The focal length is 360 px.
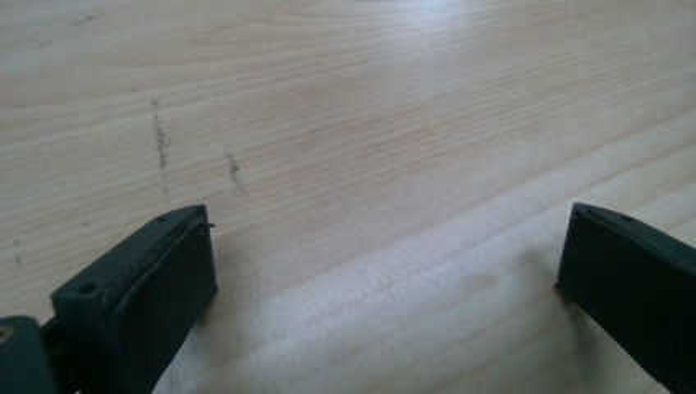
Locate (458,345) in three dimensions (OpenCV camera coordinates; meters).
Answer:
(0.027, 0.037, 0.088)

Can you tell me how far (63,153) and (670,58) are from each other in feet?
0.710

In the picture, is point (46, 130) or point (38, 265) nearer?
point (38, 265)

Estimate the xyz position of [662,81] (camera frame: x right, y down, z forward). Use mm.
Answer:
(112, -41, 126)

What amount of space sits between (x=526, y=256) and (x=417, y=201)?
0.110ft

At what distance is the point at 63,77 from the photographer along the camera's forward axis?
0.428ft

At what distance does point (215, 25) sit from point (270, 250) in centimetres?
9.9

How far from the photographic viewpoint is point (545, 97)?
124 mm

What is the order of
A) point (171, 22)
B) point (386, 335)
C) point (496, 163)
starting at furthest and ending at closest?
1. point (171, 22)
2. point (496, 163)
3. point (386, 335)

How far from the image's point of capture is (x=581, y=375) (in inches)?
3.34

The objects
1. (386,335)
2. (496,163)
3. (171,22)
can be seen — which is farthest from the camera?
(171,22)

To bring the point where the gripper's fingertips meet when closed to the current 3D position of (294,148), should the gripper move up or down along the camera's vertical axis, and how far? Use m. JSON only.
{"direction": "up", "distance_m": 0.023}

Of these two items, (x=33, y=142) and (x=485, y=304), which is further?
(x=33, y=142)

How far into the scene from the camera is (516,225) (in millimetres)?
102

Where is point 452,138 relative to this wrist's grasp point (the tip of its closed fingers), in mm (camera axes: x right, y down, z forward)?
(24, -27, 3)

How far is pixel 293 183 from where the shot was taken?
110 millimetres

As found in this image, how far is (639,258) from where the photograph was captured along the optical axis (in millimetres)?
65

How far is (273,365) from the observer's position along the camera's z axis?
8.7cm

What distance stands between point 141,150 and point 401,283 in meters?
0.092

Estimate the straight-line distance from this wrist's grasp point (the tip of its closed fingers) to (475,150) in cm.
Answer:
3.8

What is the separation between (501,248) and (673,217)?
0.172ft

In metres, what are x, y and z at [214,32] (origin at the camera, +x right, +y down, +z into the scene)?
(-0.053, -0.066, 0.141)

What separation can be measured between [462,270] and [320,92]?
0.076 metres

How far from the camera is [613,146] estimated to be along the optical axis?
11.4 cm

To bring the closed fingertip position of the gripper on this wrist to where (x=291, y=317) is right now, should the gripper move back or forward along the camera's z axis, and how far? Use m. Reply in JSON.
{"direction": "back", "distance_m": 0.022}

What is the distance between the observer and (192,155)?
0.376 feet
